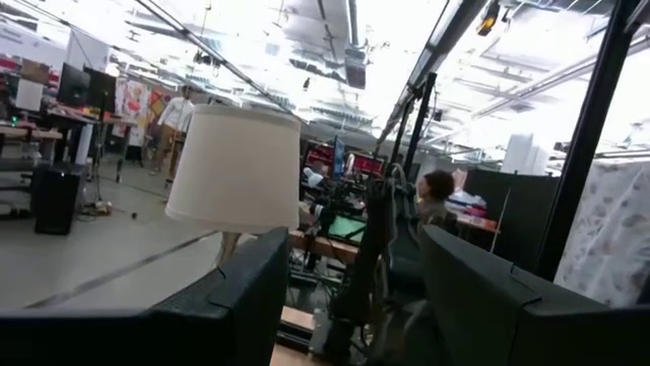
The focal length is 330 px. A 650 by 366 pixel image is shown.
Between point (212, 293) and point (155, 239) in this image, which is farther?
point (155, 239)

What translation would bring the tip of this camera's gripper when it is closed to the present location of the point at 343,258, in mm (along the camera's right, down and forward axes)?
(77, 360, 1603)

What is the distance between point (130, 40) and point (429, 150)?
4.880 meters

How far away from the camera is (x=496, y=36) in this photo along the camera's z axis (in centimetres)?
338.1

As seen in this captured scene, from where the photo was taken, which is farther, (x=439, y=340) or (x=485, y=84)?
(x=485, y=84)

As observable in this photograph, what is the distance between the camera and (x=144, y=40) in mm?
5065

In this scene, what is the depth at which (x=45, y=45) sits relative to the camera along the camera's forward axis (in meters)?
4.083

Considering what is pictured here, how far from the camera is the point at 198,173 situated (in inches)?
21.89

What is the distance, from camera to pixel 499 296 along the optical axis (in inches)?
2.56

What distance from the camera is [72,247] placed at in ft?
9.241

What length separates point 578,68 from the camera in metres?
3.310

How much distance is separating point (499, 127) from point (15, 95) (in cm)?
559.1

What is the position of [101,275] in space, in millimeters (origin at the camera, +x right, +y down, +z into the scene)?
(-1730, 682, 2493)

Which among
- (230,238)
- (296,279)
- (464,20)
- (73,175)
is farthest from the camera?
(73,175)

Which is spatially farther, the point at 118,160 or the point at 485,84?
the point at 118,160

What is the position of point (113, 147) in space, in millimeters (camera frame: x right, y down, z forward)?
(-3447, -610, 5257)

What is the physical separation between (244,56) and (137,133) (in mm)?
2111

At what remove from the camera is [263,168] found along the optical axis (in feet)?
1.872

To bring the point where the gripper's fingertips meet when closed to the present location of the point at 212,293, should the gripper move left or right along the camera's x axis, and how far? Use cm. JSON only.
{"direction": "left", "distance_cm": 3.2}

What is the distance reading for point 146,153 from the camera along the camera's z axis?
5408 millimetres

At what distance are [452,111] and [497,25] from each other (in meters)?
1.667

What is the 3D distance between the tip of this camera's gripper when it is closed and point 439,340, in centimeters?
25.6

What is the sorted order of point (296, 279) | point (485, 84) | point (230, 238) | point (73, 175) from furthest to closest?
point (485, 84) → point (73, 175) → point (296, 279) → point (230, 238)

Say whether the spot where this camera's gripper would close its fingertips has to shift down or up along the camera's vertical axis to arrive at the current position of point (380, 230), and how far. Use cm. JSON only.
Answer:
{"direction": "down", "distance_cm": 6.9}

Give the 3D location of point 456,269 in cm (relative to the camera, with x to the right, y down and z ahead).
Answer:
(3.2, 2.1, 8.1)

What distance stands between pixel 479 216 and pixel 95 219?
443.1 centimetres

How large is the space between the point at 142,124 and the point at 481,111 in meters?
5.187
